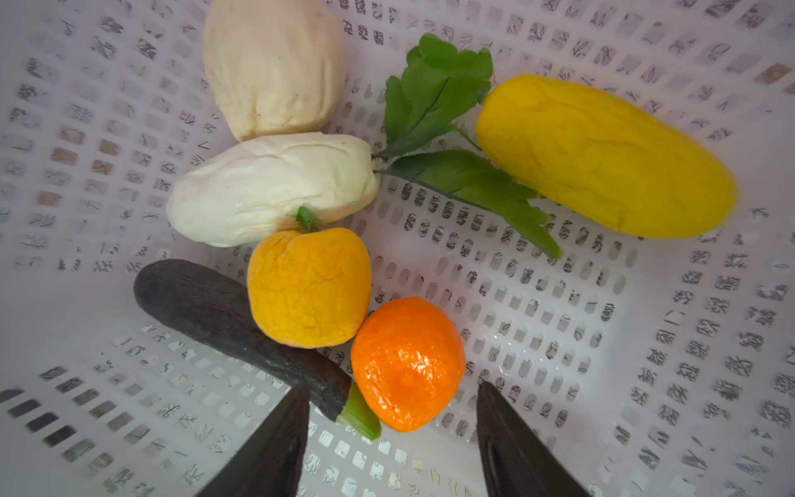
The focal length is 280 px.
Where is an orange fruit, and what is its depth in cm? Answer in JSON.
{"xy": [407, 353], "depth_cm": 13.4}
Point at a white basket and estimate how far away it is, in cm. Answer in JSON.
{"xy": [633, 344], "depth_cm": 15.4}
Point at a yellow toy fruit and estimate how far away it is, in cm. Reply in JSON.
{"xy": [575, 142], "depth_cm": 11.9}
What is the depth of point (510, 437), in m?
0.069
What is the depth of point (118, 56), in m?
0.137
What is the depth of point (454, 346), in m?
0.139
